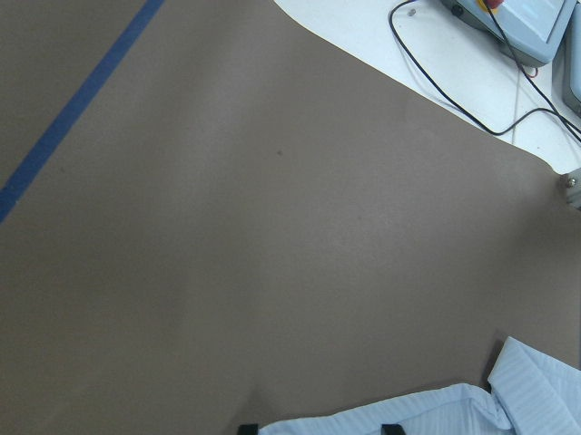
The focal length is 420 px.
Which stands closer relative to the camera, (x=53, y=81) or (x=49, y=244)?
(x=49, y=244)

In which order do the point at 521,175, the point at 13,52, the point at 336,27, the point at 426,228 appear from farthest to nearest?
the point at 336,27
the point at 521,175
the point at 426,228
the point at 13,52

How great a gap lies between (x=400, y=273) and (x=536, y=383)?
0.112 meters

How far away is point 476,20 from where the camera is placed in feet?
1.922

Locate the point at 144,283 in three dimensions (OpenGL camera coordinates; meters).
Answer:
(-0.078, -0.034, -0.225)

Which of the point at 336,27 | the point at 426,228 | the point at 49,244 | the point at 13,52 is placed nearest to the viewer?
the point at 49,244

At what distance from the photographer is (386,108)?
334mm

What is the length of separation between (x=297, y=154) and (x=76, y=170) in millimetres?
136

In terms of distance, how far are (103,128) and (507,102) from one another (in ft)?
1.707

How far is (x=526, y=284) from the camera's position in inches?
12.74

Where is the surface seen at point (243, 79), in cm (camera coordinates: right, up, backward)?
(-3.3, 9.8, -29.4)

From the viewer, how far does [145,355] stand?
213mm

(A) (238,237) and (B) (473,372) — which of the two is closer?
(A) (238,237)

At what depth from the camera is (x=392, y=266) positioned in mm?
285

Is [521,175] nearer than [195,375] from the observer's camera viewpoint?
No

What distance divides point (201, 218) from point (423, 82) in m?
0.385

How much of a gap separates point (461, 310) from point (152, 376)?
0.675 ft

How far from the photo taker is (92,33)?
0.866 ft

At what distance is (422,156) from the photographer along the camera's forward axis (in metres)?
0.330

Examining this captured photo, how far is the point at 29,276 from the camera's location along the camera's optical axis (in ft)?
0.677

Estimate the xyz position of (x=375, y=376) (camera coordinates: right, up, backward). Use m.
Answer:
(0.051, -0.094, -0.254)

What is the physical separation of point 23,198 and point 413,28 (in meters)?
0.504

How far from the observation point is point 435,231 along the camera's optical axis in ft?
1.013
